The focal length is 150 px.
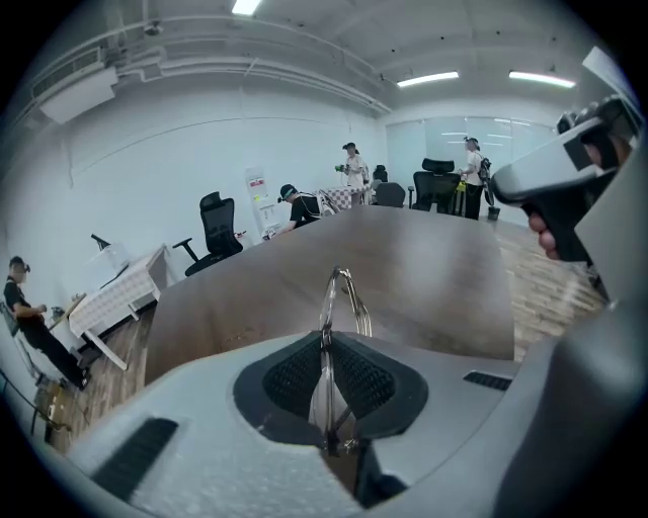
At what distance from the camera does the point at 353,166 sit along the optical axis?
92.95 inches

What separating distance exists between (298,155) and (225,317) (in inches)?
110.60

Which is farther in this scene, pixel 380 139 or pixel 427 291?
pixel 380 139

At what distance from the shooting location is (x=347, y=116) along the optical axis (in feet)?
9.144

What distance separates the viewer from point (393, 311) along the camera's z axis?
0.251 m

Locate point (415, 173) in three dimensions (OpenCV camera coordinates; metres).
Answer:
(0.997, -0.902, 1.415)

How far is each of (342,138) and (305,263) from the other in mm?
3565

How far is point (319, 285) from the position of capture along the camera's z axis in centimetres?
34.3

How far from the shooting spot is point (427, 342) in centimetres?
18.6

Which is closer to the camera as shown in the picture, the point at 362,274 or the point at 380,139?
the point at 362,274

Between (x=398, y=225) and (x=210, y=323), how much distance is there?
2.342 ft

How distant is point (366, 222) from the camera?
69.2 cm

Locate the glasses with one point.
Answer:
(329,301)

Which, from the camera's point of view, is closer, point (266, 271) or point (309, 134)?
point (266, 271)

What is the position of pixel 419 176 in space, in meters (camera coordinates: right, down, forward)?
(1.032, -0.861, 1.398)

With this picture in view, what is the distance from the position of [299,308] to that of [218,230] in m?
1.711

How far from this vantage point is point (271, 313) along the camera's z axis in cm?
28.7

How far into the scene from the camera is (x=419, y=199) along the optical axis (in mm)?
1593
